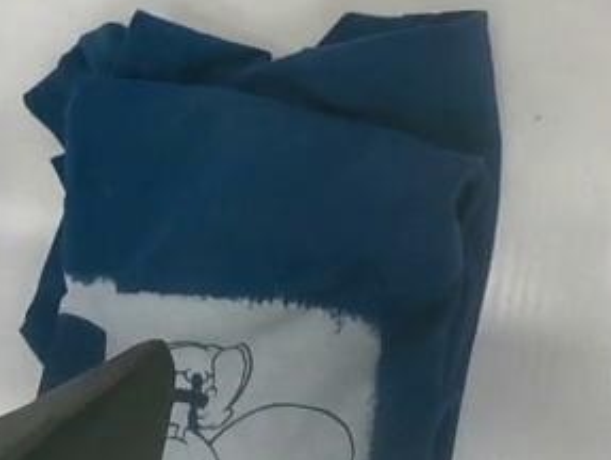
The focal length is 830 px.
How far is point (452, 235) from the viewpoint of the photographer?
0.983 feet

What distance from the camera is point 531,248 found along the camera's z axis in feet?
1.116

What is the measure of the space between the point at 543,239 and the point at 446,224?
64mm

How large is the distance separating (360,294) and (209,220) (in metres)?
0.066

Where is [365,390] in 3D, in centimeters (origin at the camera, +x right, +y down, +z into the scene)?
(2.3, 6.1, 30.8)

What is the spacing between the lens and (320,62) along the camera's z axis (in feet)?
1.067

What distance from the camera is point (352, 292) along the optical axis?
12.24 inches

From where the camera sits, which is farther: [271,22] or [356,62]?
[271,22]

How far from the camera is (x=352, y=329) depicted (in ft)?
1.024

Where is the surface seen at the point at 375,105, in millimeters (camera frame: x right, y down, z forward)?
(28, -48, 322)

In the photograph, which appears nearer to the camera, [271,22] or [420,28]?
[420,28]

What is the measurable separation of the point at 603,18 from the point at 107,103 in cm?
21.0

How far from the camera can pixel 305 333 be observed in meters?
0.319

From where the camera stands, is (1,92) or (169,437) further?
(1,92)

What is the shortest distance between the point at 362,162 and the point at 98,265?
12.0 centimetres

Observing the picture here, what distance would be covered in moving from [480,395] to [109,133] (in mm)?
184

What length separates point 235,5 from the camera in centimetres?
39.2

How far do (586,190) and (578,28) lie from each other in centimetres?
7.1

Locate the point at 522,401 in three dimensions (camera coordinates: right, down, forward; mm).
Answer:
(91, 71, 332)

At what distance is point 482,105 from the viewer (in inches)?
12.62

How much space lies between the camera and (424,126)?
321 millimetres
